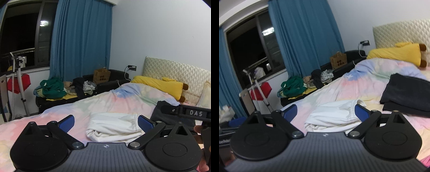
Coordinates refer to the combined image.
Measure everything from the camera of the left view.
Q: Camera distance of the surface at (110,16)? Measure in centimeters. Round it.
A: ~193 centimeters
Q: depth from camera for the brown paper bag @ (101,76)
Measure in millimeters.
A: ~2026 millimeters
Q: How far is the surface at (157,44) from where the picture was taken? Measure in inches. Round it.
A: ~50 inches
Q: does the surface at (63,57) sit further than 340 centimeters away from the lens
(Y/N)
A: N
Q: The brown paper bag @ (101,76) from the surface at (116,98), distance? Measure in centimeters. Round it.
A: ~114 centimeters
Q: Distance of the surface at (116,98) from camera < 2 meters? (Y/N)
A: Y
